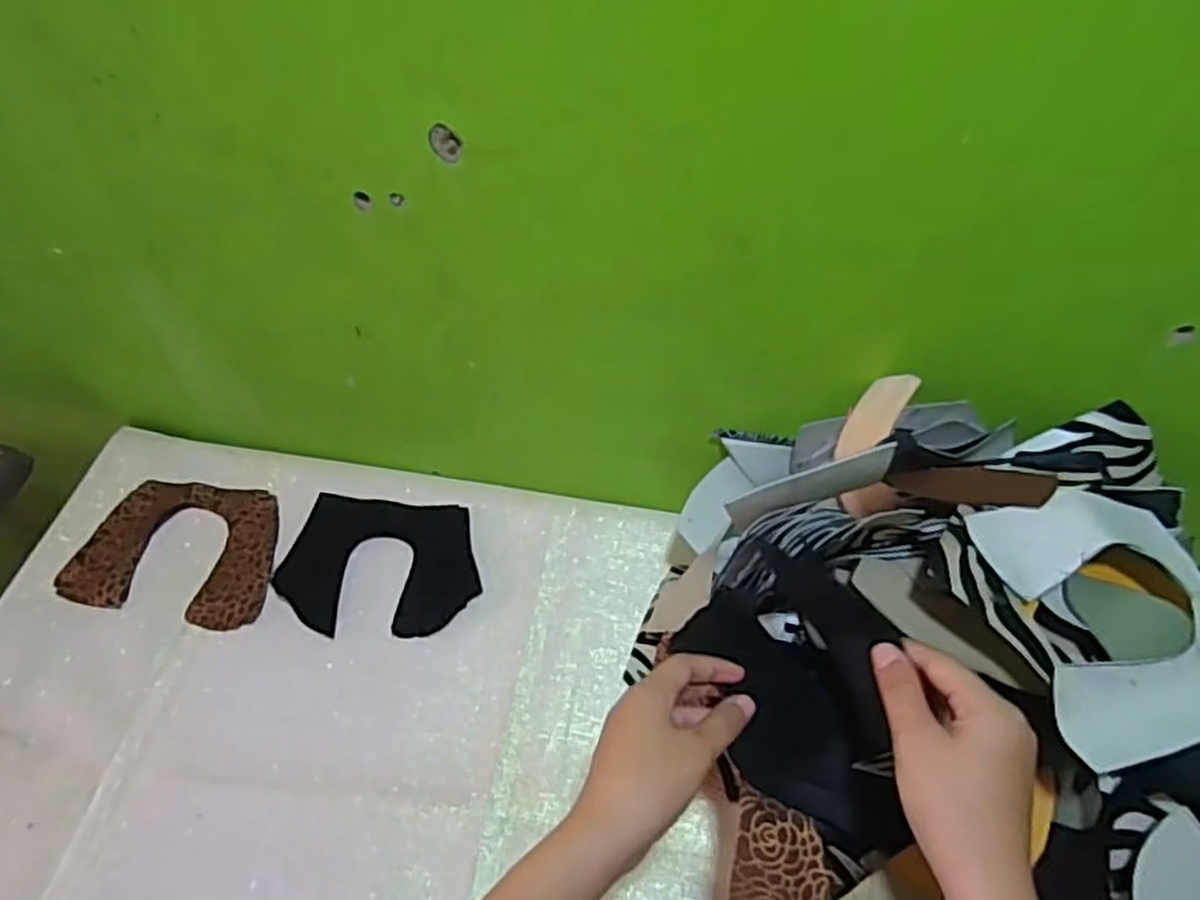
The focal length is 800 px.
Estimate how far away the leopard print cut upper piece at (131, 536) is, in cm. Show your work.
Endpoints: (54, 579), (271, 579)
Real size ≈ 18.4 cm
Apparent size = 271 - 54 = 217 px
Distance = focal length × real size / apparent size = 800 × 18.4 / 217 = 67.8 cm
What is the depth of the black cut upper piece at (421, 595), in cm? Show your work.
Endpoints: (271, 577), (480, 577)
Real size ≈ 17.7 cm
Apparent size = 480 - 271 = 209 px
Distance = focal length × real size / apparent size = 800 × 17.7 / 209 = 67.8 cm
